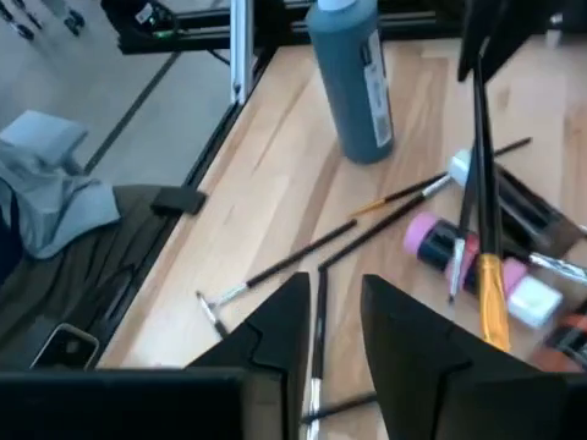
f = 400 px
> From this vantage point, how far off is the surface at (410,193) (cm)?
The surface at (410,193) sits about 33.1 centimeters away.
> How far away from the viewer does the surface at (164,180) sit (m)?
It's about 1.726 meters away.
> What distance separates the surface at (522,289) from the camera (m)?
That's 0.235 meters.
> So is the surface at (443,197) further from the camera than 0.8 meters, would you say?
no
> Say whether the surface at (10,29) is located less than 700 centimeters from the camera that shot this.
yes
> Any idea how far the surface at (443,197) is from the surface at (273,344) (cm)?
Estimated: 28.5 centimeters.
